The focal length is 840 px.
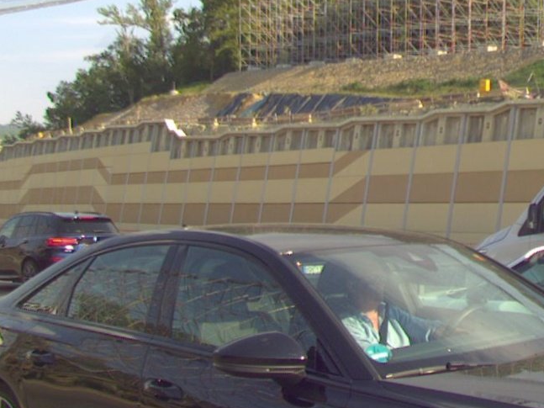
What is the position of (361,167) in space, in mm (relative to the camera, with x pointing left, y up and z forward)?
(-8442, 3172, 75731)

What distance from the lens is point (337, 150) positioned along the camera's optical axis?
7885 cm

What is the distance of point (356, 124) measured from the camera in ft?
252

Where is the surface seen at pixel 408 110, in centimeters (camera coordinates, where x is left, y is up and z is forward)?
(-1263, 824, 7542)

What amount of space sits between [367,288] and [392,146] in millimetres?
70292

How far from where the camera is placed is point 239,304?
191 inches

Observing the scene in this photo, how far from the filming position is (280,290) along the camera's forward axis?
5.10 m

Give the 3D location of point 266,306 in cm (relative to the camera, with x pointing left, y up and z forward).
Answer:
(1, -58, 492)

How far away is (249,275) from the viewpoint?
16.0ft

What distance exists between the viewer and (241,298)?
489cm

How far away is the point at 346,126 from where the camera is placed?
77891 millimetres

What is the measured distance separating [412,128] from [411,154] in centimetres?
269

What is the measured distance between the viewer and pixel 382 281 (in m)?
4.40

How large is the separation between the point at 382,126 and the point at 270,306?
7133 centimetres

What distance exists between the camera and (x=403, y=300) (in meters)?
4.25
